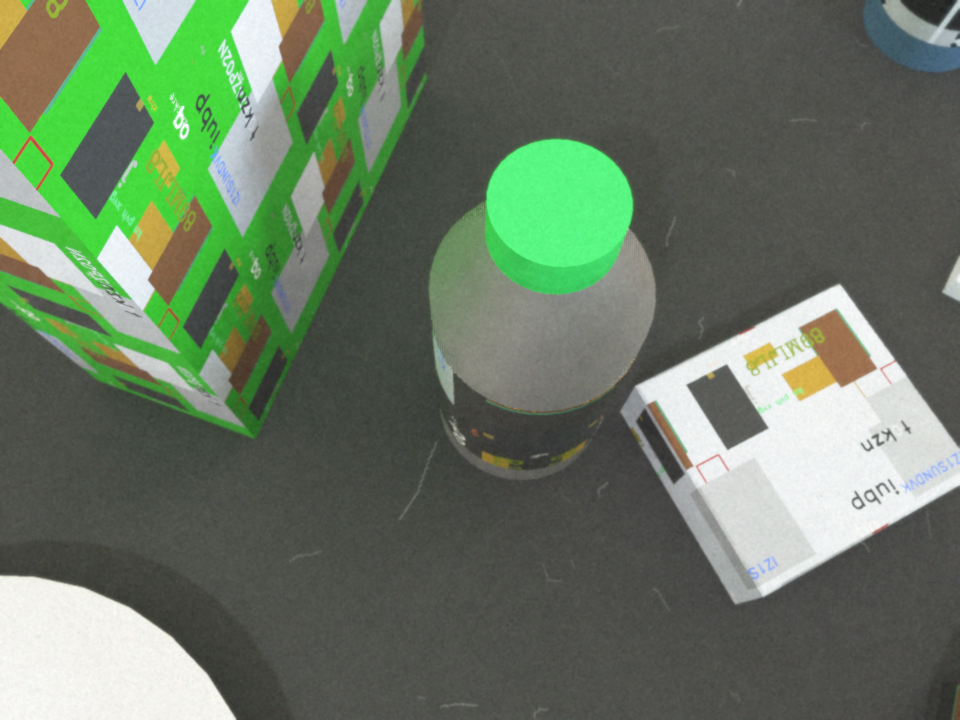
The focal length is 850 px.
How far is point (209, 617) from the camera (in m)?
0.273
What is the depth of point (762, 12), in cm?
36.3
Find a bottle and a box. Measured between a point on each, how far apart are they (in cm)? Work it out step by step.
Bottle: pixel (538, 310), depth ≈ 18.7 cm
Box: pixel (791, 443), depth ≈ 26.6 cm
Gap across the image ≈ 9.2 cm
Depth gap = 26.6 - 18.7 = 7.9 cm
Distance = √(gap across the image² + depth gap²) = √(9.2² + 7.9²) = 12.1 cm
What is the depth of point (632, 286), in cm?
19.8
